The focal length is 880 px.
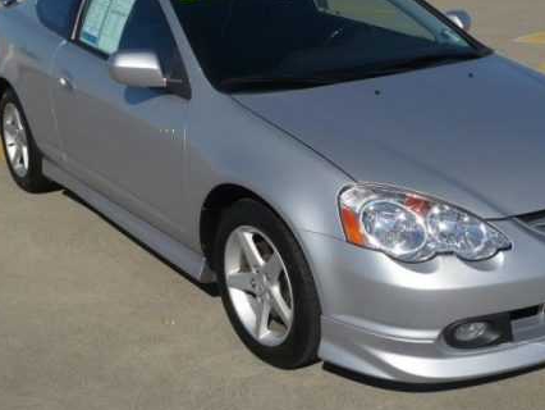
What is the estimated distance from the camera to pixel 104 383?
3534 mm

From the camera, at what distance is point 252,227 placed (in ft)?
11.2

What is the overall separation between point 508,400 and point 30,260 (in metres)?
2.68

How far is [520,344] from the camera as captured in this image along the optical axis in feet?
10.0

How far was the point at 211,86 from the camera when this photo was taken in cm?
374

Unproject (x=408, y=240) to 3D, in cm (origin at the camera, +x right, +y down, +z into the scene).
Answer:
(47, 12, 301)

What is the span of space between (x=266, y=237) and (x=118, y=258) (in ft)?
5.27

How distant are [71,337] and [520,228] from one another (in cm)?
201

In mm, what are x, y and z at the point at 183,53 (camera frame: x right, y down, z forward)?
(-391, -667, 3894)

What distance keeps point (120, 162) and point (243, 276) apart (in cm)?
105

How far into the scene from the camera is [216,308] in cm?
409

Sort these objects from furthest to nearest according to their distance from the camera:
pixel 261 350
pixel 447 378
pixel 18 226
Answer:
pixel 18 226
pixel 261 350
pixel 447 378

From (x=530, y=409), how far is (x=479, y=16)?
10445 mm

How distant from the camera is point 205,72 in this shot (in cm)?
380

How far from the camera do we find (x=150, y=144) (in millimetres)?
3998

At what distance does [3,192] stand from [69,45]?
144 centimetres

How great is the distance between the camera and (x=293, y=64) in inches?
155

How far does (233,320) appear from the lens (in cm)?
374

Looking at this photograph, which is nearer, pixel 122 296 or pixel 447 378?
pixel 447 378

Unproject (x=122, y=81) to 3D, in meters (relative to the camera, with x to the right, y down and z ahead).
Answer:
(-0.65, -0.53, 3.84)

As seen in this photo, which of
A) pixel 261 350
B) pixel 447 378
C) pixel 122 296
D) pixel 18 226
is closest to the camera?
pixel 447 378

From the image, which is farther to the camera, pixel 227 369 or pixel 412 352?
pixel 227 369

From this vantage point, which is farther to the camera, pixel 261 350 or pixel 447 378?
pixel 261 350
